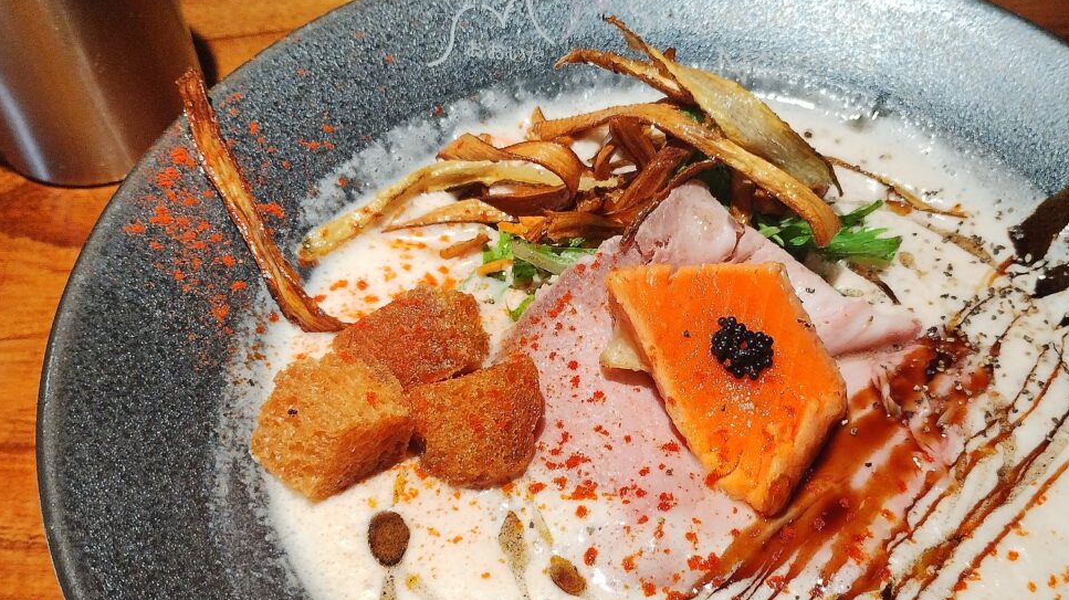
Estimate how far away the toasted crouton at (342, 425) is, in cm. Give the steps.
Edges: (253, 431), (413, 431)
Physical span: about 3.2 cm
Span in pixels = 413 - 253 = 160 px
Focal length: about 1150 px
Depth = focal length * physical span / span in pixels = 1150 * 3.2 / 160 = 23.0 cm
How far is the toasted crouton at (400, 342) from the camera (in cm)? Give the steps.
Edges: (333, 347), (476, 302)
Physical span: about 3.1 cm
Span in pixels = sqrt((476 - 333)^2 + (347 - 302)^2) = 150 px
Depth = focal length * physical span / span in pixels = 1150 * 3.1 / 150 = 23.8 cm
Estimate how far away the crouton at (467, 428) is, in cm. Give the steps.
Edges: (407, 398), (543, 399)
Physical span: about 2.7 cm
Span in pixels = sqrt((543 - 407)^2 + (399 - 398)^2) = 136 px
Depth = focal length * physical span / span in pixels = 1150 * 2.7 / 136 = 22.8 cm
